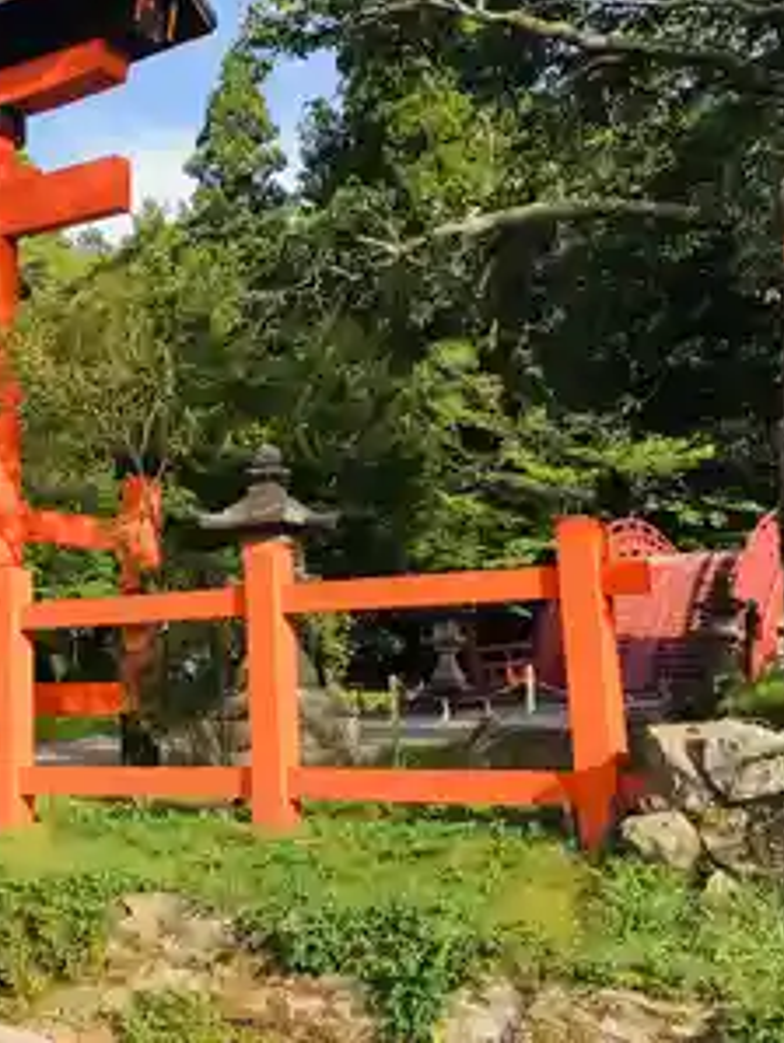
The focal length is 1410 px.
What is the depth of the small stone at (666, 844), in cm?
490.6
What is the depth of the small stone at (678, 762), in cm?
503.9
